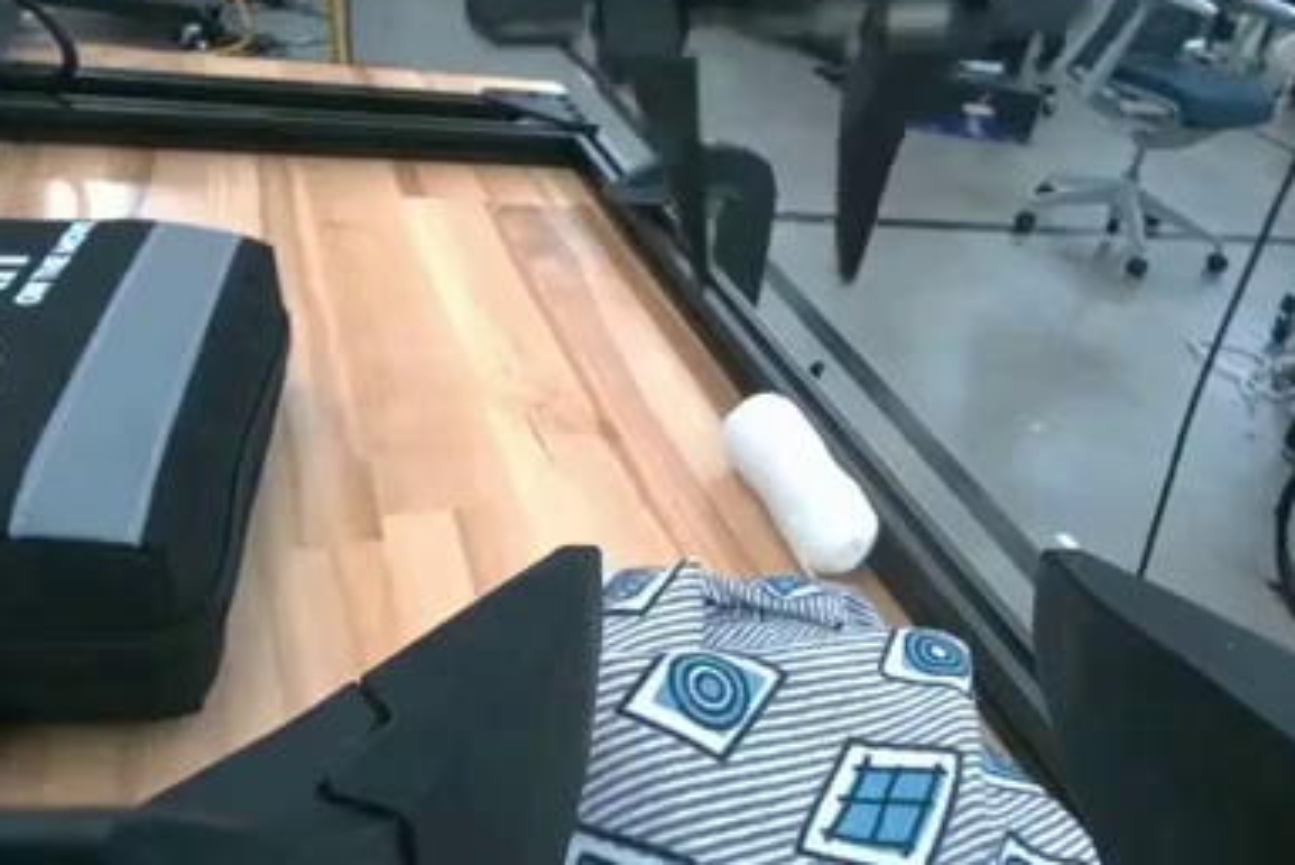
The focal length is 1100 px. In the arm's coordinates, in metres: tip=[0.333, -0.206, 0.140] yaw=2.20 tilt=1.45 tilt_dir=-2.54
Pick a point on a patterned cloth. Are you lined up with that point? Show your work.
Patterned cloth: pixel (822, 853)
Where the gripper would land if lowered straight down: (748, 858)
Offset right in the picture ≈ 0.009 m
Offset up in the picture ≈ 0.004 m
Picture right, in the arm's axes = (cos(yaw), sin(yaw)) = (cos(2.20), sin(2.20)) = (-0.589, 0.808)
Picture up, in the arm's axes = (-sin(yaw), cos(yaw)) = (-0.808, -0.589)
Move = offset right · picture right + offset up · picture up = 0.009 · (-0.589, 0.808) + 0.004 · (-0.808, -0.589) = (-0.009, 0.005) m
Target = tip + move = (0.333, -0.206) + (-0.009, 0.005) = (0.324, -0.201) m
Distance to move = √((-0.009)² + 0.005²) = 0.010 m
Lined up (within 0.02 m)? 0.010 < 0.02, so yes
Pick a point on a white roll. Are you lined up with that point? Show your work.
White roll: pixel (792, 472)
Where the gripper would land if lowered straight down: (748, 858)
Offset right in the picture ≈ 0.036 m
Offset up in the picture ≈ 0.232 m
Picture right, in the arm's axes = (cos(yaw), sin(yaw)) = (cos(2.20), sin(2.20)) = (-0.589, 0.808)
Picture up, in the arm's axes = (-sin(yaw), cos(yaw)) = (-0.808, -0.589)
Move = offset right · picture right + offset up · picture up = 0.036 · (-0.589, 0.808) + 0.232 · (-0.808, -0.589) = (-0.209, -0.108) m
Target = tip + move = (0.333, -0.206) + (-0.209, -0.108) = (0.124, -0.314) m
Distance to move = √((-0.209)² + (-0.108)²) = 0.235 m
Lined up (within 0.02 m)? 0.235 ≥ 0.02, so no
